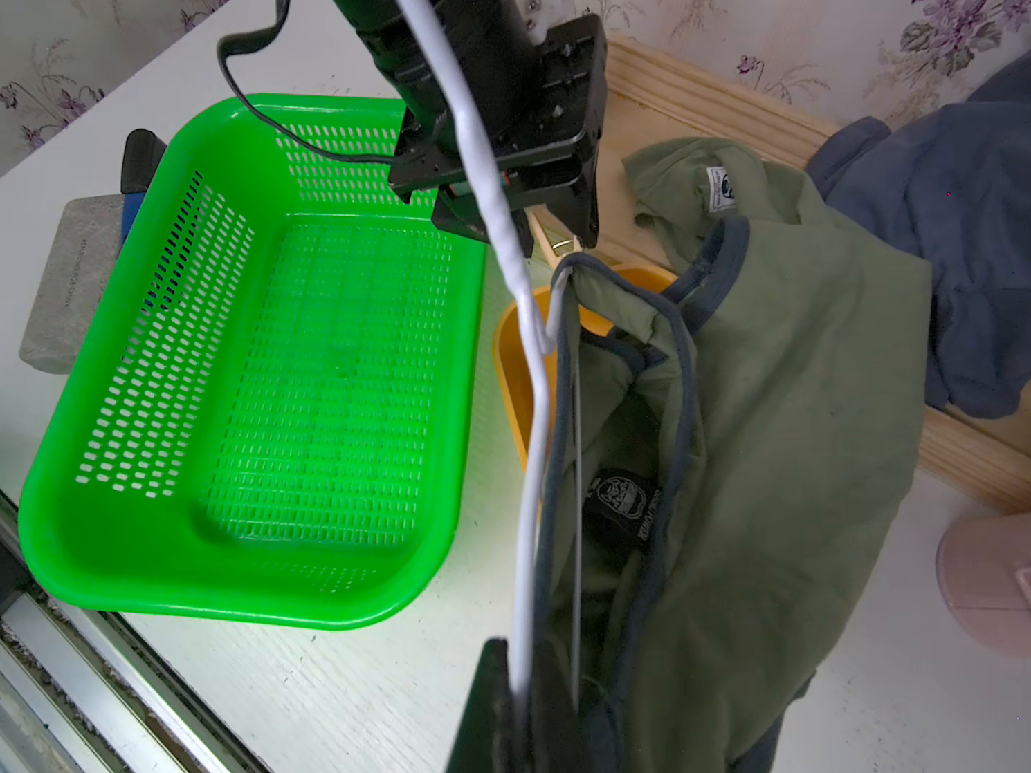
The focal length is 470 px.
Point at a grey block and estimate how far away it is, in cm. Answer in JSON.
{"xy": [69, 278], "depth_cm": 40.8}
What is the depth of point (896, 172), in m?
0.387
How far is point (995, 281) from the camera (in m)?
0.356
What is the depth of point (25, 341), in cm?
39.0
